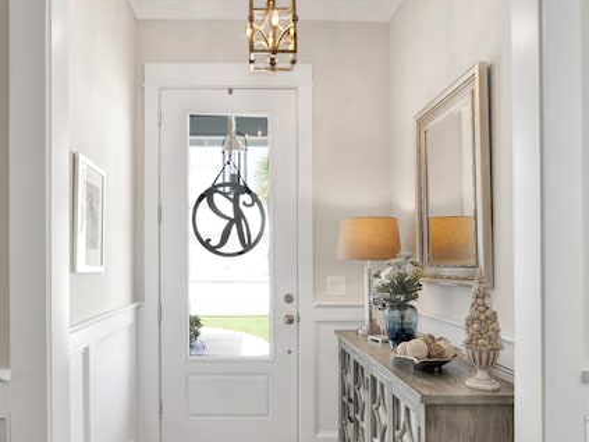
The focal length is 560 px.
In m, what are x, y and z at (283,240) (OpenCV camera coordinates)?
(-0.07, 0.13, 3.59)

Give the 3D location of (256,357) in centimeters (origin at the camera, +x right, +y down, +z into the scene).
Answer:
(-24, 88, 356)

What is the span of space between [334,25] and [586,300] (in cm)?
282

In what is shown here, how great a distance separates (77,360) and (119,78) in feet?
5.29

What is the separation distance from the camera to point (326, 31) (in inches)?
145

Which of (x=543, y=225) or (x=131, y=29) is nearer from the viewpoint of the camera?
(x=543, y=225)

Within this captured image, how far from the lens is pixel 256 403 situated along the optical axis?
139 inches

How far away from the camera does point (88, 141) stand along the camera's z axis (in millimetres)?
2471

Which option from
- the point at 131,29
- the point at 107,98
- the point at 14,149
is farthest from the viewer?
the point at 131,29

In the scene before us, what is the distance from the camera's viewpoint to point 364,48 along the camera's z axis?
12.2 ft

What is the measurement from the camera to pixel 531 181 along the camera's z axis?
1321mm

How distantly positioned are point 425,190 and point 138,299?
1866 mm

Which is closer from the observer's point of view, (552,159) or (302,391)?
(552,159)

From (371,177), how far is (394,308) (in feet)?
4.20

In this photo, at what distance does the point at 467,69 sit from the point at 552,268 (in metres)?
1.46

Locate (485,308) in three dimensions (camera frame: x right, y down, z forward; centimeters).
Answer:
(59, 27, 178)

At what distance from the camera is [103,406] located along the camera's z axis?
2.66 meters

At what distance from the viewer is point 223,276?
3.56 metres

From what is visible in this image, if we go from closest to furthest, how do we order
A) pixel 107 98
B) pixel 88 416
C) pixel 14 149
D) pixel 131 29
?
1. pixel 14 149
2. pixel 88 416
3. pixel 107 98
4. pixel 131 29

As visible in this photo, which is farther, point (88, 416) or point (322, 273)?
point (322, 273)

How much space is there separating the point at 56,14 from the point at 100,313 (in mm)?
1652

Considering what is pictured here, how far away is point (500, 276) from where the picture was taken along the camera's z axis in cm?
215

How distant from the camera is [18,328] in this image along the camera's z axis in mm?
1231
